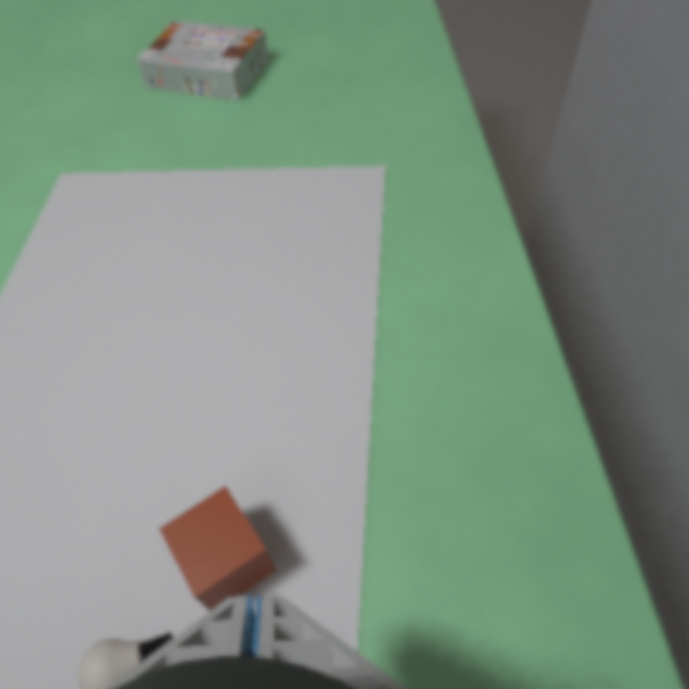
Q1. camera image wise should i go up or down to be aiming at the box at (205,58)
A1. up

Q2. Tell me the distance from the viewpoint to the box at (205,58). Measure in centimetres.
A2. 43.8

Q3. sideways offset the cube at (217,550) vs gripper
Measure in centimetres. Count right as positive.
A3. -1.7

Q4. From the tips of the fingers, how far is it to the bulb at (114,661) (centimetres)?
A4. 9.4

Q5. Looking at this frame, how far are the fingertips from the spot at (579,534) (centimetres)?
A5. 15.2

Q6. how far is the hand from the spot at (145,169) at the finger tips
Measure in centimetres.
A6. 33.2

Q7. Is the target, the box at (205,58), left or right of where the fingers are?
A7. left

